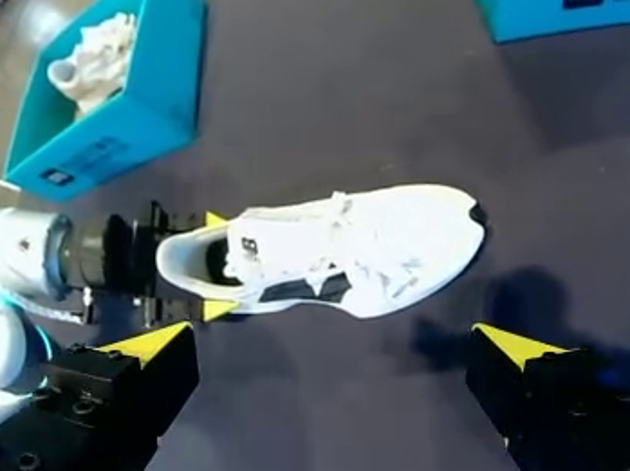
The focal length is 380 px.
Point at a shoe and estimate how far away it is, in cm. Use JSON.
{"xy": [367, 255], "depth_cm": 28.6}
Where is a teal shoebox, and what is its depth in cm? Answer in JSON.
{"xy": [62, 156], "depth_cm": 45.7}
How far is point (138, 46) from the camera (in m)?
0.409
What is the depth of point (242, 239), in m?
0.291
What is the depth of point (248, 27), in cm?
53.3
